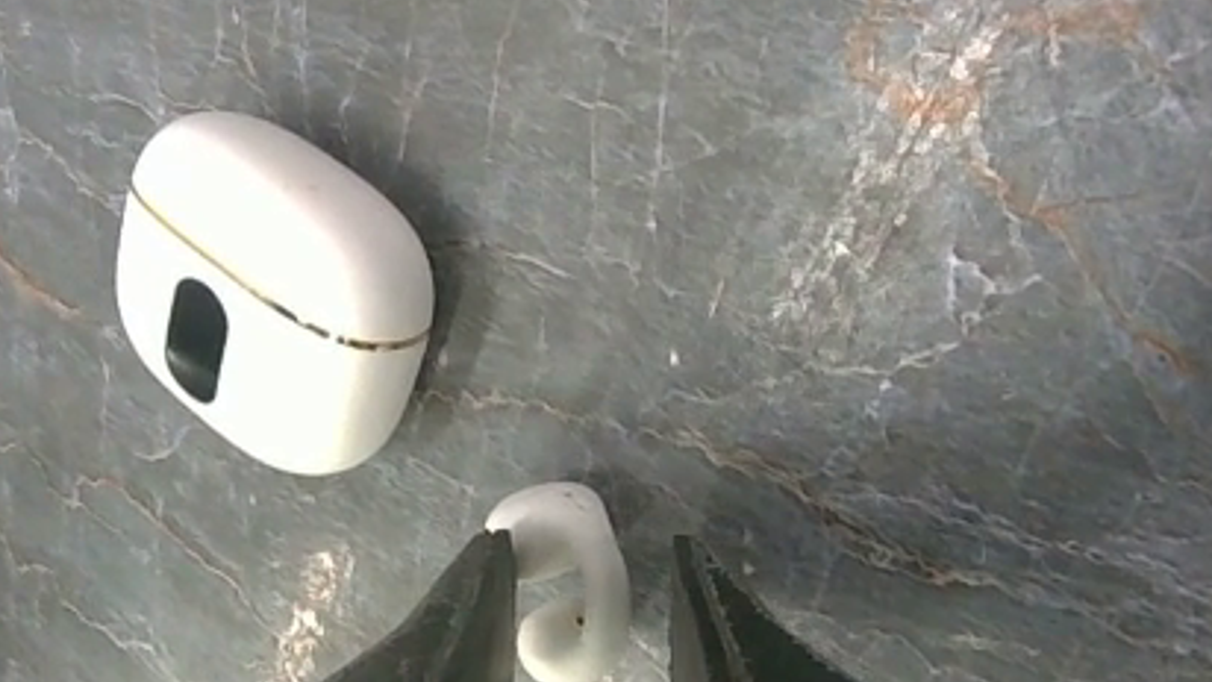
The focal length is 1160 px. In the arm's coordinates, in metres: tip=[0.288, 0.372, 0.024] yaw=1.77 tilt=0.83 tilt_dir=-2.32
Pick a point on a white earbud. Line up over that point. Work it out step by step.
White earbud: pixel (572, 636)
Where the gripper would land: (625, 545)
Gap right in the image ≈ -0.007 m
Gap up in the image ≈ -0.014 m
Image right, in the arm's axes = (cos(yaw), sin(yaw)) = (cos(1.77), sin(1.77)) = (-0.198, 0.980)
Image up, in the arm's axes = (-sin(yaw), cos(yaw)) = (-0.980, -0.198)
Move = gap right * image right + gap up * image up = -0.007 * (-0.198, 0.980) + (-0.014) * (-0.980, -0.198) = (0.015, -0.004) m
Target = tip + move = (0.288, 0.372) + (0.015, -0.004) = (0.303, 0.368) m
Distance to move = sqrt(0.015^2 + (-0.004)^2) = 0.016 m
Lined up before the move (within 0.02 m)? 0.016 < 0.02, so yes
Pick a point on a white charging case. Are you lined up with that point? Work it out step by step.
White charging case: pixel (272, 274)
Where the gripper would land: (625, 545)
Gap right in the image ≈ -0.042 m
Gap up in the image ≈ 0.036 m
Image right, in the arm's axes = (cos(yaw), sin(yaw)) = (cos(1.77), sin(1.77)) = (-0.198, 0.980)
Image up, in the arm's axes = (-sin(yaw), cos(yaw)) = (-0.980, -0.198)
Move = gap right * image right + gap up * image up = -0.042 * (-0.198, 0.980) + 0.036 * (-0.980, -0.198) = (-0.027, -0.048) m
Target = tip + move = (0.288, 0.372) + (-0.027, -0.048) = (0.261, 0.324) m
Distance to move = sqrt((-0.027)^2 + (-0.048)^2) = 0.055 m
Lined up (within 0.02 m)? 0.055 >= 0.02, so no
